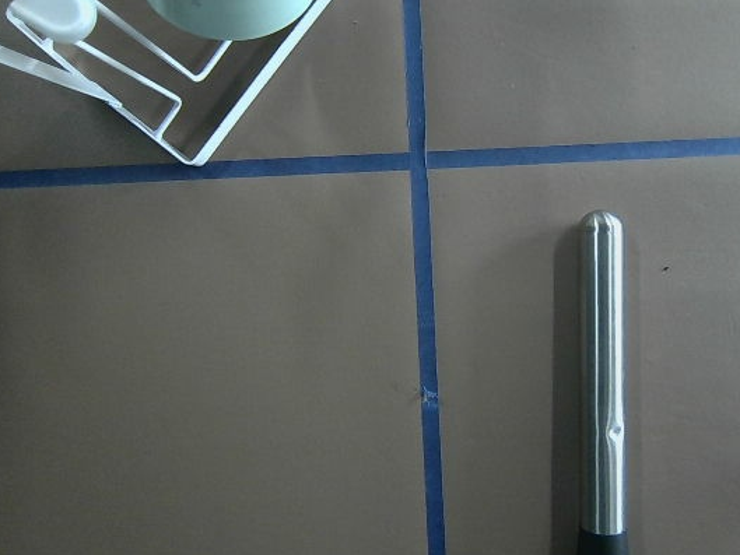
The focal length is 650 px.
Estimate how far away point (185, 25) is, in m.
0.263
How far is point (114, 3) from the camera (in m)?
0.354
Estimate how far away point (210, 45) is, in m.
0.355
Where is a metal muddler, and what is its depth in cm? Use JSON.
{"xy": [603, 496], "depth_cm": 35.3}
